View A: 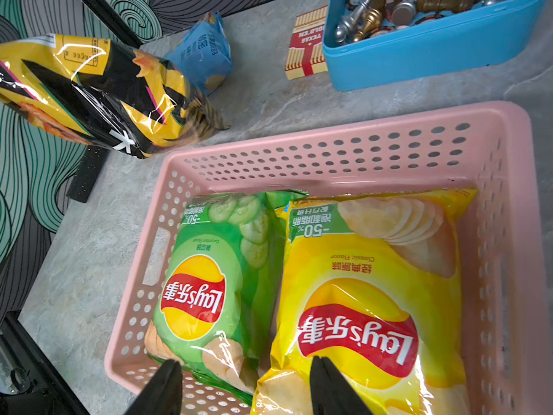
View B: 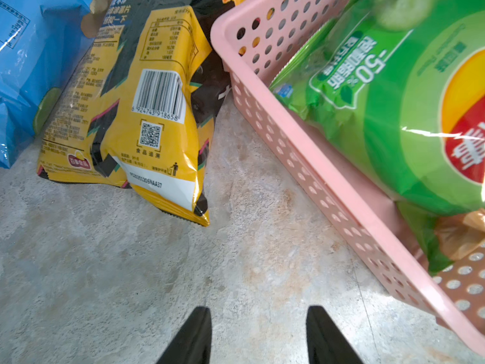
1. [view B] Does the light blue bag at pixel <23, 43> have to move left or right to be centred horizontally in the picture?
right
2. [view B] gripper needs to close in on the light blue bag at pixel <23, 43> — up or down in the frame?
up
